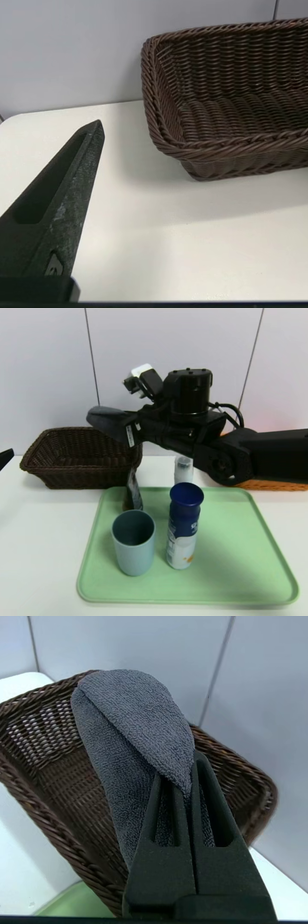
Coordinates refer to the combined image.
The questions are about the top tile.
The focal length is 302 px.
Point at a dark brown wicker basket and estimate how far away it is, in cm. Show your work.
Pixel: (290, 98)
Edges: (287, 20), (306, 166)
Size in the image = √((306 - 287)² + (166 - 20)²) = 147 px
Physical size ≈ 19.0 cm
Depth = focal length × physical size / size in the image = 302 × 19.0 / 147 = 39.0 cm
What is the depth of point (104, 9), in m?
0.357
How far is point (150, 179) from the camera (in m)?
0.361
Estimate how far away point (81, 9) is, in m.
0.354
